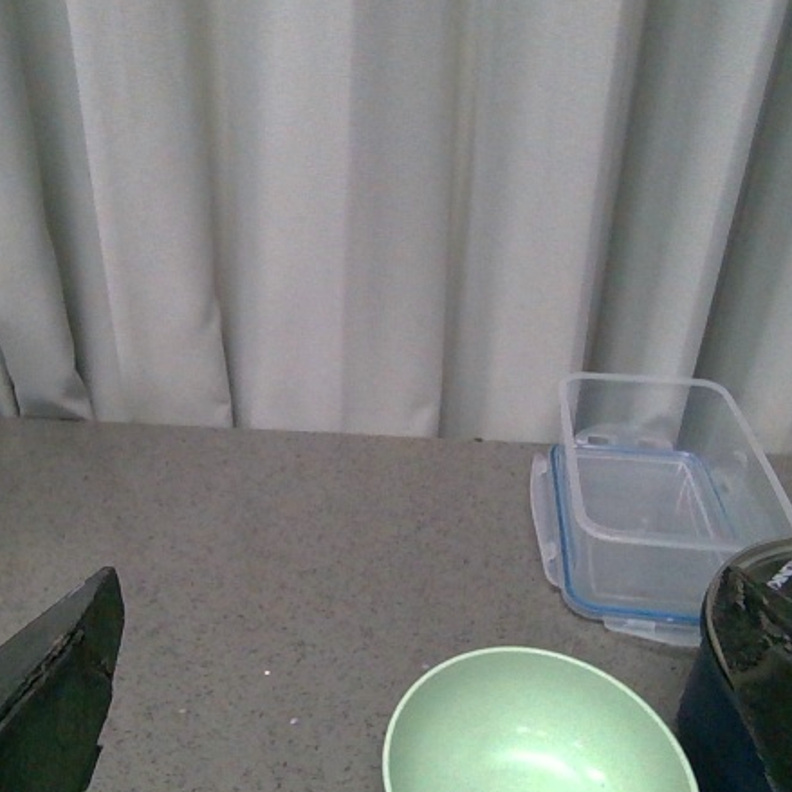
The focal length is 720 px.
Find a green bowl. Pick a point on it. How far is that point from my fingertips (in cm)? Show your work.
Where the fingertips would meet: pixel (401, 586), depth ≈ 10.0 cm
Green bowl: pixel (543, 762), depth ≈ 35.9 cm
Ahead = object depth − fingertip depth = 35.9 − 10.0 = 25.9 cm
Right of the fingertips ≈ 9.2 cm
Down from the fingertips ≈ 14.7 cm
Straight-line distance = √(ahead² + right² + down²) = √(25.9² + 9.2² + 14.7²) = 31.2 cm
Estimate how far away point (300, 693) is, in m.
0.407
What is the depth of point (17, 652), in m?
0.080
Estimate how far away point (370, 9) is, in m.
0.469
